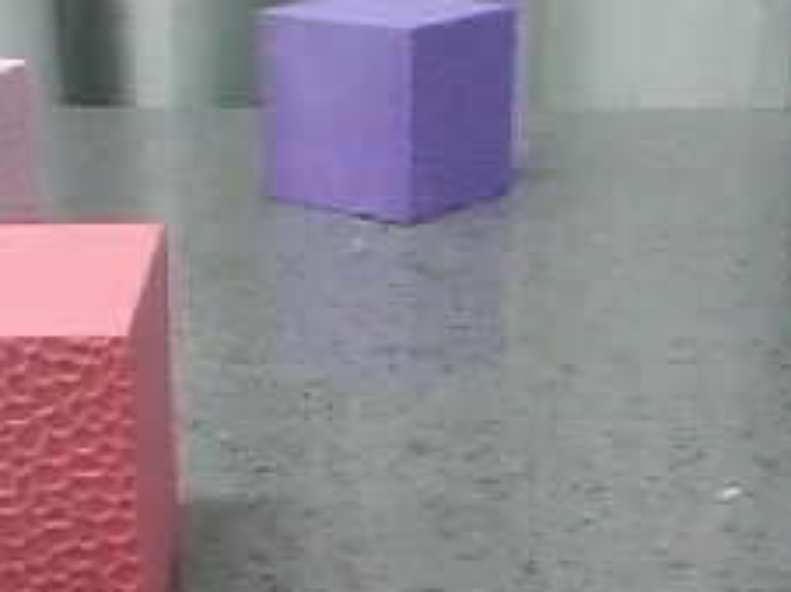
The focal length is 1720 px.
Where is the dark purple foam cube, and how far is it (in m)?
(400, 110), 0.518 m
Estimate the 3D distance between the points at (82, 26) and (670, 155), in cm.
28.4
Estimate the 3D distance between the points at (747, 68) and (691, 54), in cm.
2.3
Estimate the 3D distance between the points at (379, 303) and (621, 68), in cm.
22.8
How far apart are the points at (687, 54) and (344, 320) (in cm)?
22.8
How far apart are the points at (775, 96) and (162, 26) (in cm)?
25.1
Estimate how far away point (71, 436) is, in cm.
25.0
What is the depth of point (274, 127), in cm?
54.7
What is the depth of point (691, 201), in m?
0.712
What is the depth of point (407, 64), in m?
0.511
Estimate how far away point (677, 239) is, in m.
0.716
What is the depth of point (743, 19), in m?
0.681
